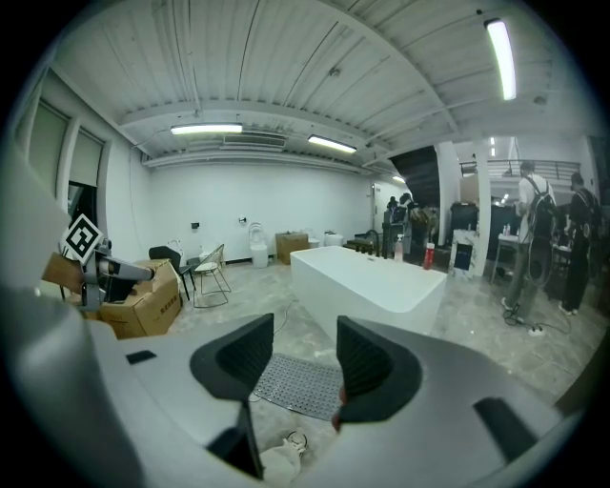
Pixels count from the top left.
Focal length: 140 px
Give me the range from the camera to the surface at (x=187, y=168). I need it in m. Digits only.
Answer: 2.56
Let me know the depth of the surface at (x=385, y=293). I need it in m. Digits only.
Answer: 0.73
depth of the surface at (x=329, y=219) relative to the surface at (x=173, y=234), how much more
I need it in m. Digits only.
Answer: 1.76
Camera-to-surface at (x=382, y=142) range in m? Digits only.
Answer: 2.86
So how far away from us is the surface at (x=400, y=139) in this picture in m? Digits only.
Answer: 2.68
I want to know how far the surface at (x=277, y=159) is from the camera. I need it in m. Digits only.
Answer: 3.13
